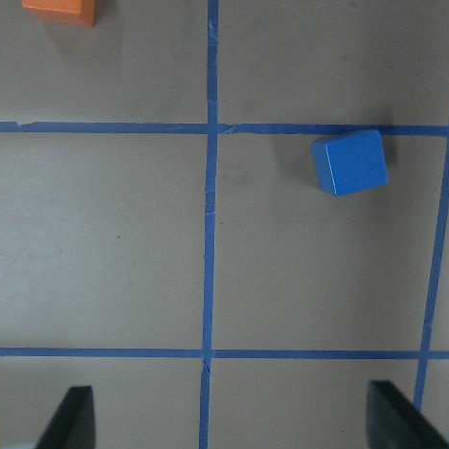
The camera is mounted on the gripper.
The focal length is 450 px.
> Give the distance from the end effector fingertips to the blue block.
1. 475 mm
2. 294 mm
2
